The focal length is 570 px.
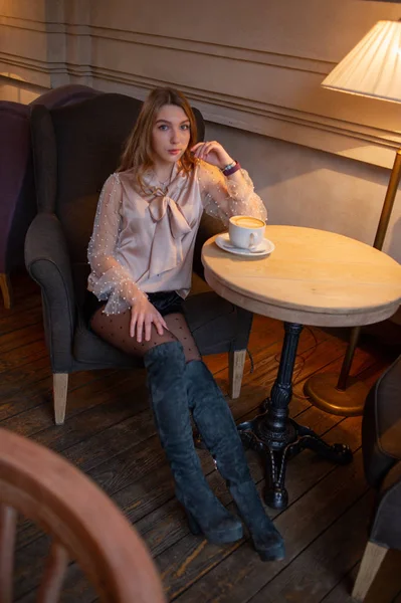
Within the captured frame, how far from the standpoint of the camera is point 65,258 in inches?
64.1

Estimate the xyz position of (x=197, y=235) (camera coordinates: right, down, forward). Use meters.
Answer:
(-0.01, -0.23, 1.96)

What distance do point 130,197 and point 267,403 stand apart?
0.77 m

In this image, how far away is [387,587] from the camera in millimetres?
1387

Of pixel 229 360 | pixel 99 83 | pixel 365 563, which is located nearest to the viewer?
pixel 365 563

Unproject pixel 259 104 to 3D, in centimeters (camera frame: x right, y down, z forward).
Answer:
(24, -79, 227)

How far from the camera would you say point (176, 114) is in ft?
5.20

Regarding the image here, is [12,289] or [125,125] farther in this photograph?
[12,289]

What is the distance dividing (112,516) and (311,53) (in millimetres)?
1971

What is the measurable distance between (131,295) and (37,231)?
39cm

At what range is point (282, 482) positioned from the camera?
5.22ft

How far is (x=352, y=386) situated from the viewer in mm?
2062

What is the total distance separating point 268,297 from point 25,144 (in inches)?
56.7

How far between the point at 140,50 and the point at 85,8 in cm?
48

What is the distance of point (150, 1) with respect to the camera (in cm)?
257

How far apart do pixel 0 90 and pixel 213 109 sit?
1876mm

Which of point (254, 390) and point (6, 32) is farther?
point (6, 32)

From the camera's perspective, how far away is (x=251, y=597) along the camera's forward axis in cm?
132

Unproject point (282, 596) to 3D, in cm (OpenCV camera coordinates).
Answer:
(19, 69, 133)

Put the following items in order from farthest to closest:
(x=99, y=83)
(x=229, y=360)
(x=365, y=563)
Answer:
(x=99, y=83)
(x=229, y=360)
(x=365, y=563)

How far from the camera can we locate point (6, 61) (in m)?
3.45

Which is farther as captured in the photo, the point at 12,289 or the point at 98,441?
the point at 12,289

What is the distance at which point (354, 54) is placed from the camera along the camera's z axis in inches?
60.9
